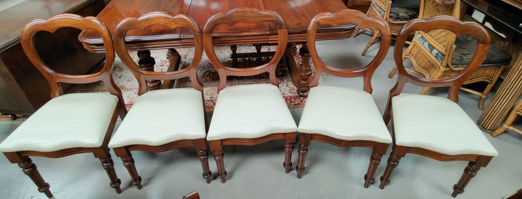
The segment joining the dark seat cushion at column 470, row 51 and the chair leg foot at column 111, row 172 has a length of 8.0 feet.
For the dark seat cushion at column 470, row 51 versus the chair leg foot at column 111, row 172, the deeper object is the dark seat cushion.
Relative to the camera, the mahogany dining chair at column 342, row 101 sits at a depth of 5.3 feet.
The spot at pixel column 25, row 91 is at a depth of 6.6 feet.
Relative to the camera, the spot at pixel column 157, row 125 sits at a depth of 4.8 feet.
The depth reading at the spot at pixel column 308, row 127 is 4.9 feet.
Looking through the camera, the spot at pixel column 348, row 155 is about 6.2 feet away.
